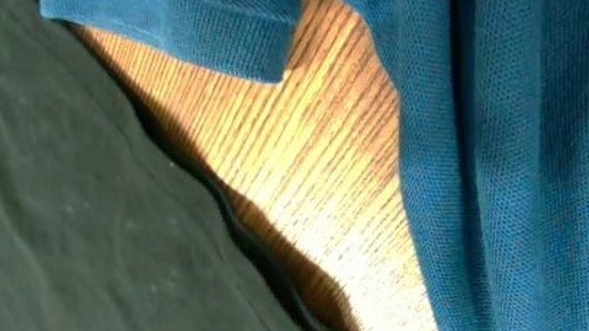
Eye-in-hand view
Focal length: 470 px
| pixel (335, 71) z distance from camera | 6 inches |
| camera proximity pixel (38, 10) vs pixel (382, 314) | pixel (382, 314) |
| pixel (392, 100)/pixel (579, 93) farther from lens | pixel (392, 100) |
